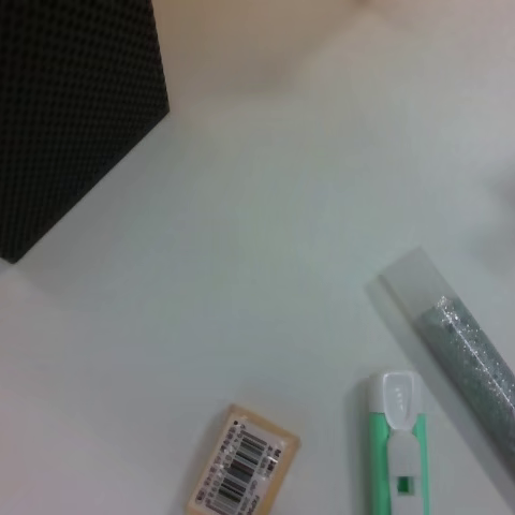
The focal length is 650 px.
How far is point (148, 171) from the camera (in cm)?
21.2
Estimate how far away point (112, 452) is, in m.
0.194
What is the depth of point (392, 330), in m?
0.204
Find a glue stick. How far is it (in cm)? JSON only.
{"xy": [497, 377], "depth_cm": 19.3}
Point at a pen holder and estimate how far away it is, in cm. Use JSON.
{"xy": [25, 106], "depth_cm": 14.6}
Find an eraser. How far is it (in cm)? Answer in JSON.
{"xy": [244, 472], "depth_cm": 18.3}
